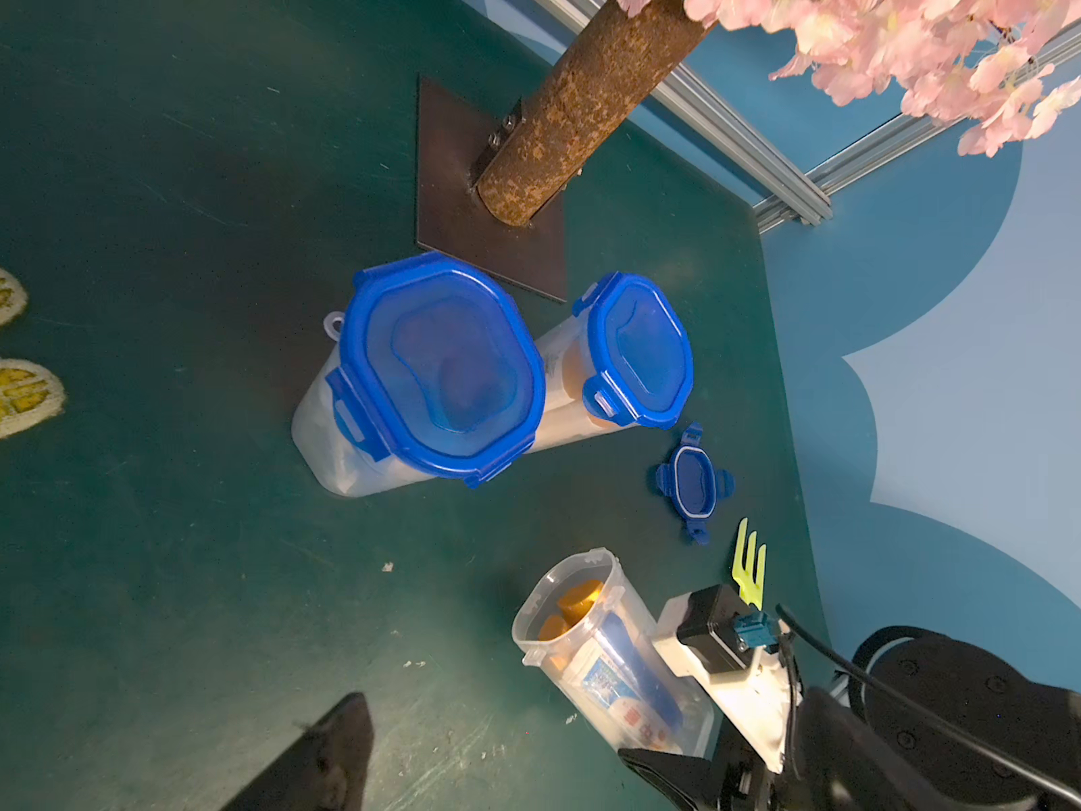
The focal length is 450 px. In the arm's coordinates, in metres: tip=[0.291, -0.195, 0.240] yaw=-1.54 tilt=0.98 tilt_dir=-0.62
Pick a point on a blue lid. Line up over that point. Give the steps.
Blue lid: pixel (438, 378)
Going straight down, the gripper lands at: (317, 617)
Offset right in the picture ~ 0.000 m
Offset up in the picture ~ 0.093 m
Picture right, in the arm's axes = (cos(yaw), sin(yaw)) = (cos(-1.54), sin(-1.54)) = (0.031, -1.000)
Picture up, in the arm's axes = (-sin(yaw), cos(yaw)) = (1.000, 0.031)
Move = offset right * picture right + offset up * picture up = 0.000 * (0.031, -1.000) + 0.093 * (1.000, 0.031) = (0.093, 0.003) m
New position = tip + move = (0.291, -0.195) + (0.093, 0.003) = (0.384, -0.192) m
Distance to move = sqrt(0.093**2 + 0.003**2) = 0.093 m
Lined up already (within 0.02 m)? 0.093 >= 0.02, so no
